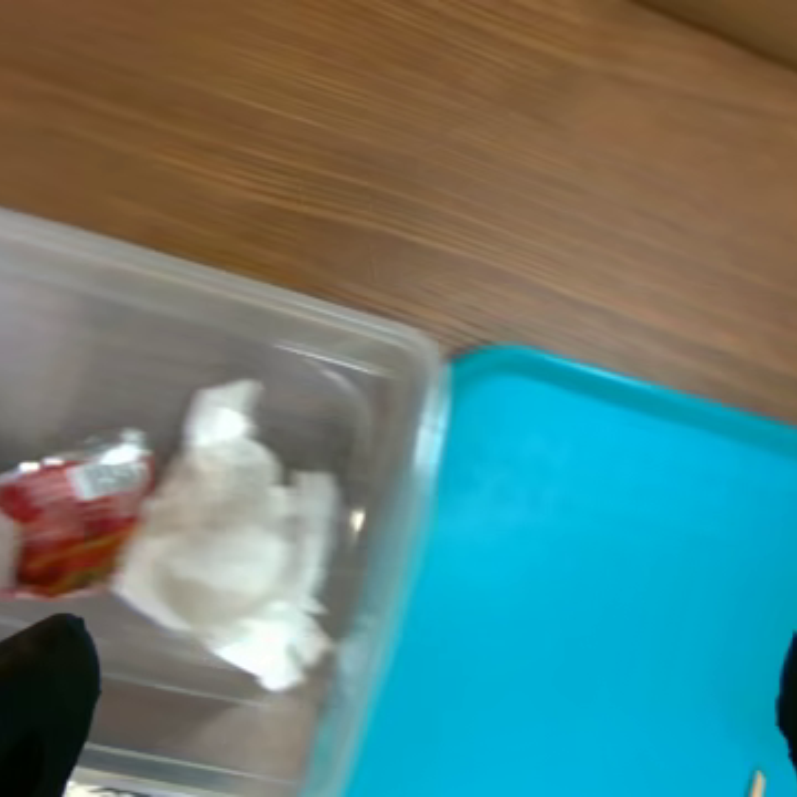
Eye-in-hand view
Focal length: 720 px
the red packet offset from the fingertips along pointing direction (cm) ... 21
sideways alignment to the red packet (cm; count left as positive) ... 17
